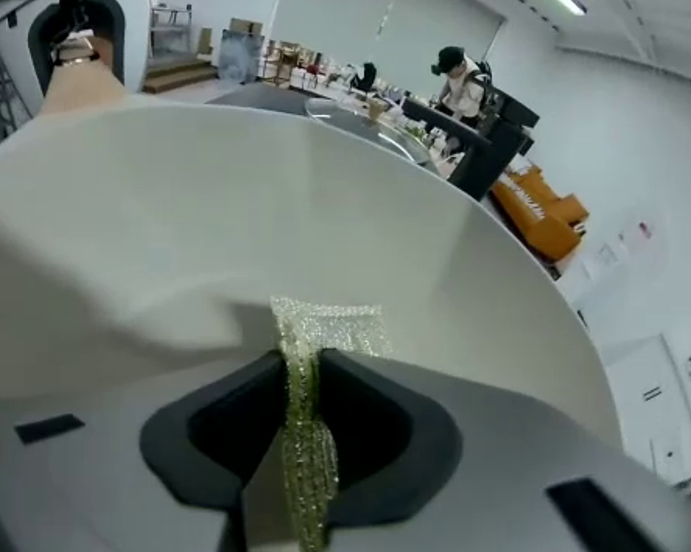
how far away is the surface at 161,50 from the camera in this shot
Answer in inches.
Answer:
84.9 in.
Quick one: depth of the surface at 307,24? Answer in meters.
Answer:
2.523 m.
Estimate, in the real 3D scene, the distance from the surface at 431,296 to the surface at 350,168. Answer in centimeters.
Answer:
9.7 cm.
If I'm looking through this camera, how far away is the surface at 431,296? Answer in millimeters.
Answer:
152 mm.
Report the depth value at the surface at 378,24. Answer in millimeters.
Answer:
2547 mm.
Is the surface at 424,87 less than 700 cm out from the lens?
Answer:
Yes.
